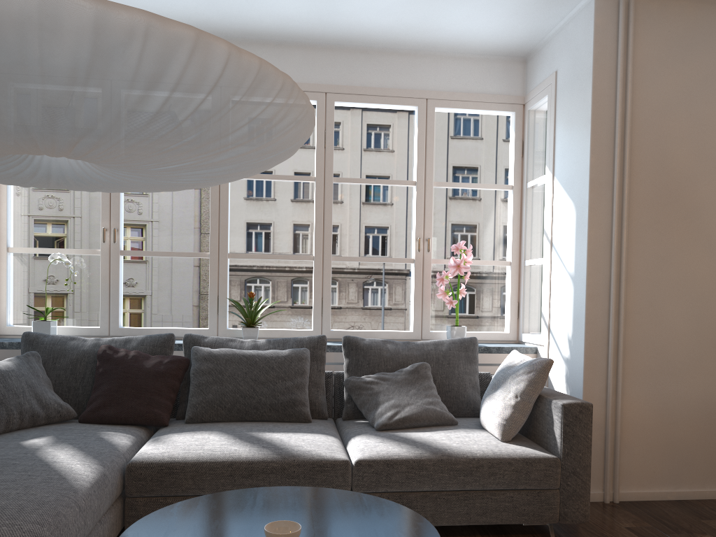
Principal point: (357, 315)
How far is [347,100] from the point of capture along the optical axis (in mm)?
4151

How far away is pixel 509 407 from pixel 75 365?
228 centimetres

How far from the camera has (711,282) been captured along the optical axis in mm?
3489

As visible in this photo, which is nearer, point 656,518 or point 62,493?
point 62,493

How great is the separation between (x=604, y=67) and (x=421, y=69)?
1.28 metres

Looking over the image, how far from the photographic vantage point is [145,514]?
2582 mm

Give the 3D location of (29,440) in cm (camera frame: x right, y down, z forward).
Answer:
(-146, 56, 275)

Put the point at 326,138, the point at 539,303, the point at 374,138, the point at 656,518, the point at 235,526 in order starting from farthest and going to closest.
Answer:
1. the point at 374,138
2. the point at 539,303
3. the point at 326,138
4. the point at 656,518
5. the point at 235,526

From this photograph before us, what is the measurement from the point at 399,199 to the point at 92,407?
181 ft

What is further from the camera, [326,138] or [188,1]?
[326,138]

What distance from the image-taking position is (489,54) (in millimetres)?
4225

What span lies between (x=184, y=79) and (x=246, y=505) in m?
1.22

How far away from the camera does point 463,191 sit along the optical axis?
53.5m

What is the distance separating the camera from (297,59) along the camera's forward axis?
4110 mm

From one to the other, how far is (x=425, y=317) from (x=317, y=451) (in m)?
1.74

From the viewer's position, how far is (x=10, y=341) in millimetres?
3655

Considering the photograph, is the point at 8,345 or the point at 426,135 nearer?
the point at 8,345

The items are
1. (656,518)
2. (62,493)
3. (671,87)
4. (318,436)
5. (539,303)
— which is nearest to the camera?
(62,493)

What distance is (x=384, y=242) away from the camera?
57394 mm

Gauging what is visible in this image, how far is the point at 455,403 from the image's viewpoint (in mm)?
3528

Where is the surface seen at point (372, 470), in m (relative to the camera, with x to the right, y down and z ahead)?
(0.06, 0.68, 2.69)

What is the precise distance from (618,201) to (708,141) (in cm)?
65

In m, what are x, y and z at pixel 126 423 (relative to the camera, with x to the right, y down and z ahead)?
(-1.17, 0.55, 3.14)
